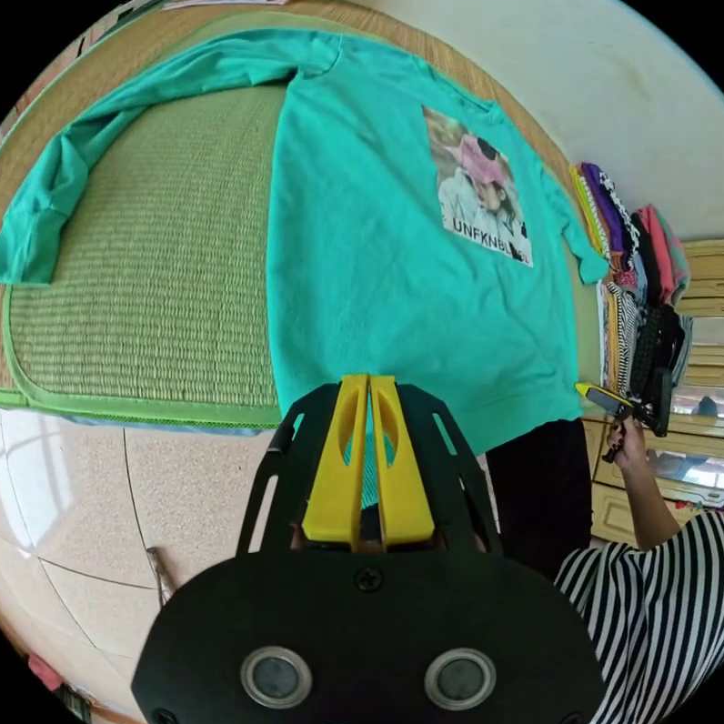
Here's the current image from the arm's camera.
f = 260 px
Input: is the camera less than 200 mm away from the spot at pixel (478,275)
Output: no
Input: Tell me if the spot at pixel (434,251) is beyond 150 mm from the camera.
Output: yes
Input: From this vantage point, how far off is the spot at pixel (403,284)? Tell me briefly.
Output: 251 mm from the camera.
